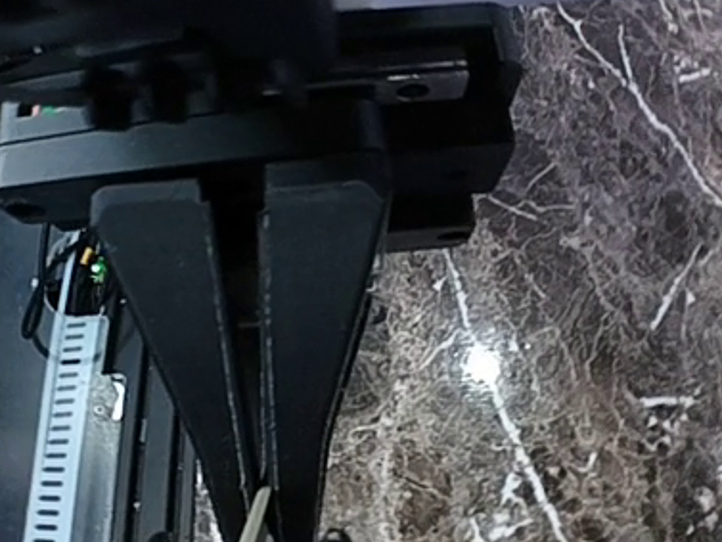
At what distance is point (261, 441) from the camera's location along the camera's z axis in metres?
0.112

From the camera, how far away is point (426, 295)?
0.469 m

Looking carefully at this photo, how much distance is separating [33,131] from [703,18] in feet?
2.256

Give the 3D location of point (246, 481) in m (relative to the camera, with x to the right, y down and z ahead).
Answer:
(-0.019, 0.036, 0.108)

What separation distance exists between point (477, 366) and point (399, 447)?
7.5 centimetres

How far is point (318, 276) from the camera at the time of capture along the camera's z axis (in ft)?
0.337

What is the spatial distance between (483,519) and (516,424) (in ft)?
0.215

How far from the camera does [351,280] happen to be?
0.103 m

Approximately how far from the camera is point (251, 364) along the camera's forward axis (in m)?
0.113

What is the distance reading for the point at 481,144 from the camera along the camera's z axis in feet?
0.410

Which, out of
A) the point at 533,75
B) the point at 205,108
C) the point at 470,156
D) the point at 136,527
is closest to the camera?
the point at 205,108

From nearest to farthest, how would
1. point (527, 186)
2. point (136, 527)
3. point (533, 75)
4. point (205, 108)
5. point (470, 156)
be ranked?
1. point (205, 108)
2. point (470, 156)
3. point (136, 527)
4. point (527, 186)
5. point (533, 75)

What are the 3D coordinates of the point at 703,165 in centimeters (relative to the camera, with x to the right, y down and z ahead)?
(29.0, -8.1, 49.8)

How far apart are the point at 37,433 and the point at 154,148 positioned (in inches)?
16.49

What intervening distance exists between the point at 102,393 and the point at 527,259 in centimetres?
32.6

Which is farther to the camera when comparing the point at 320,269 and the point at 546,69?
the point at 546,69

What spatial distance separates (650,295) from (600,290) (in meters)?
0.038

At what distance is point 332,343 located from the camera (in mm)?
104

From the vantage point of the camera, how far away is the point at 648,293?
0.447 meters

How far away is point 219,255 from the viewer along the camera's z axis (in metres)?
0.104

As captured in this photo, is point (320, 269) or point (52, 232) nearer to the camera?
point (320, 269)

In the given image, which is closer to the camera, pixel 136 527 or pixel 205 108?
pixel 205 108

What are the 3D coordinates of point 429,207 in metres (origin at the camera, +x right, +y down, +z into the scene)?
(0.016, -0.014, 0.149)
